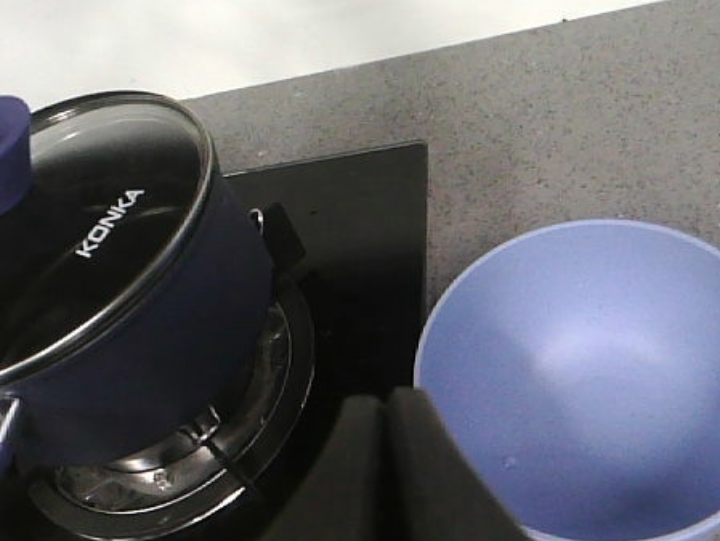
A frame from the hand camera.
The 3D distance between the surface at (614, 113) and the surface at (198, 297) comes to 30 cm.
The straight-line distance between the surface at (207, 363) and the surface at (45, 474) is 15 cm.
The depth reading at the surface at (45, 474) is 44 cm.
